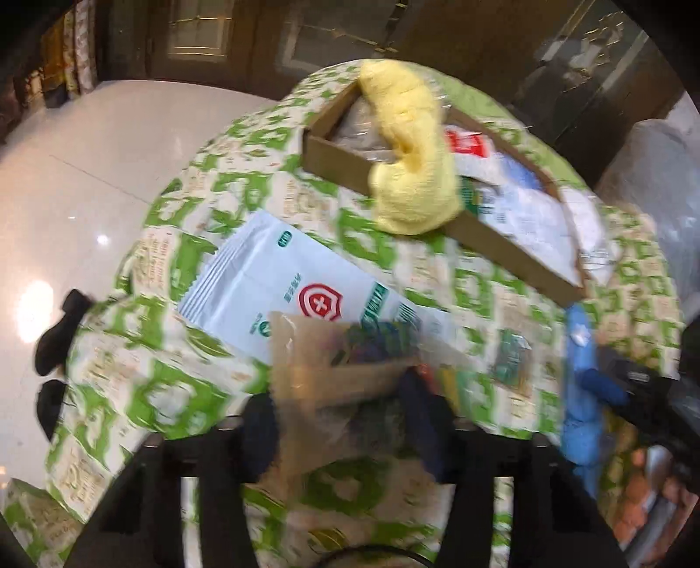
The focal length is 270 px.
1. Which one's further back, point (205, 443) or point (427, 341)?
Point (427, 341)
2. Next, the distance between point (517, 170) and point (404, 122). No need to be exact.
Around 0.20 m
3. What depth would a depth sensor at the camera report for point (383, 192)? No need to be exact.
Around 0.16 m
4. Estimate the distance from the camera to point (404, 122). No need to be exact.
Around 0.15 m
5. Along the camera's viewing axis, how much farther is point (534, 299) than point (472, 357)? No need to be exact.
Around 0.04 m
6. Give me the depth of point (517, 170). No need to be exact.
Around 0.25 m
